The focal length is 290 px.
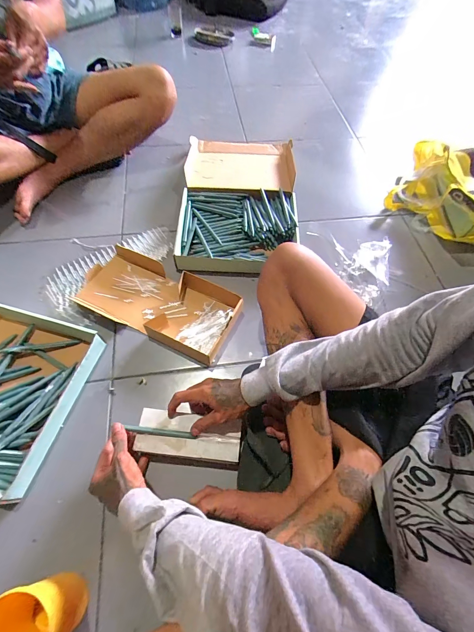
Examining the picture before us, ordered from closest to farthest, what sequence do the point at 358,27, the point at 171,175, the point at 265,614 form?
1. the point at 265,614
2. the point at 171,175
3. the point at 358,27

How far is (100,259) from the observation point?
729 millimetres

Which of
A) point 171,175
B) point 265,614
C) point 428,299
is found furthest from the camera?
point 171,175

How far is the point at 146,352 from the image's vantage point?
617mm

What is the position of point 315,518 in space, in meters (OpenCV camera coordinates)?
(0.096, 0.248, 0.347)

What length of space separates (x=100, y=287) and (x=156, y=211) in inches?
13.27

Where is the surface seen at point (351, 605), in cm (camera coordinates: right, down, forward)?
(7.3, 18.6, 17.9)

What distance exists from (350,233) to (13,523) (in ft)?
3.116

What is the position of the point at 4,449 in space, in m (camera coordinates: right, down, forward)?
(-0.393, 0.227, 0.489)

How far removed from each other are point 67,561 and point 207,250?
2.112 ft

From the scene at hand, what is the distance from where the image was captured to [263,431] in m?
0.524

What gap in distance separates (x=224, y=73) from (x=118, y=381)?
157.1 centimetres

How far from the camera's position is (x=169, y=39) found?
1.295m

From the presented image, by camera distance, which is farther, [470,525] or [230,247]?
[230,247]

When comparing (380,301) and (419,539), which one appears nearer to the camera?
(419,539)

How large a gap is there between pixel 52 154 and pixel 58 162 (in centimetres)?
2.2

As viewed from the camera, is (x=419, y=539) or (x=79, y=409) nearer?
(x=419, y=539)

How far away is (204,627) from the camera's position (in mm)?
234

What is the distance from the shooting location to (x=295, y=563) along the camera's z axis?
23.0cm

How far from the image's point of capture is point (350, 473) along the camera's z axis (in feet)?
1.338

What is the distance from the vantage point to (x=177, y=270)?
27.93 inches

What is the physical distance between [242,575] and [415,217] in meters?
0.908

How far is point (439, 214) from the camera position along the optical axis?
78.2 cm
